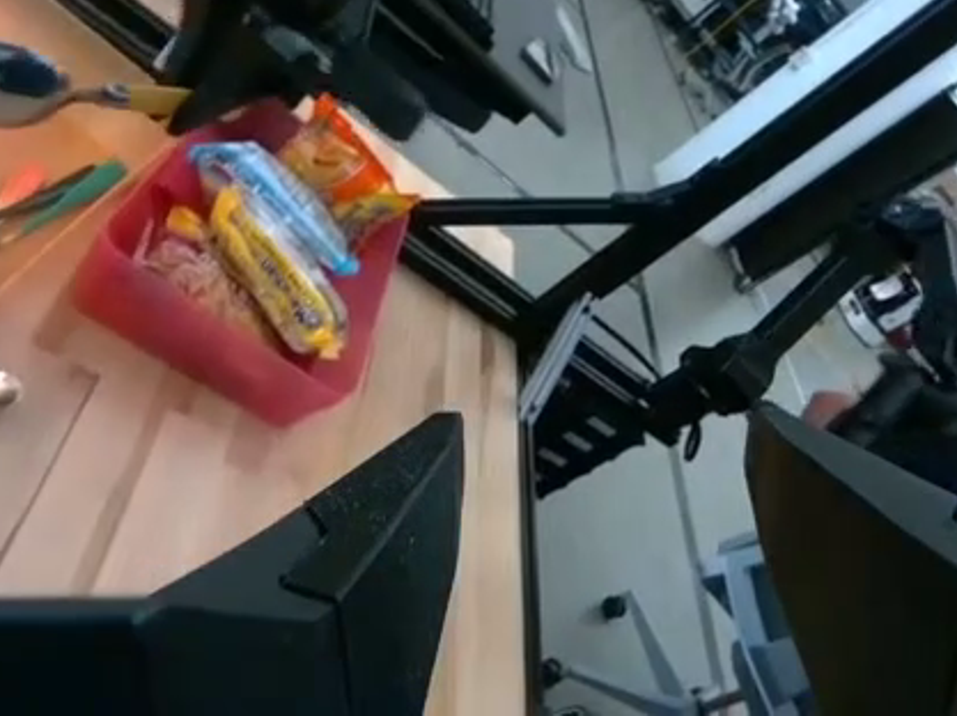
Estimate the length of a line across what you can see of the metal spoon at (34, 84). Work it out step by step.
True size: about 2.9 cm
Endpoints: (26, 125), (40, 55)
Size in pixels = sqrt((40 - 26)^2 + (125 - 55)^2) = 71 px
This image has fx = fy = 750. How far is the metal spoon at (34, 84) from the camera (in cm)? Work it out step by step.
Depth = focal length * true size / size in pixels = 750 * 2.9 / 71 = 30.6 cm
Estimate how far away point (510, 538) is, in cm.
64.9
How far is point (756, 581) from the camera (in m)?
1.629
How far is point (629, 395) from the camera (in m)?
0.940
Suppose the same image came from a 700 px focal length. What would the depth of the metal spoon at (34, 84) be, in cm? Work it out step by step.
Depth = focal length * true size / size in pixels = 700 * 2.9 / 71 = 28.6 cm
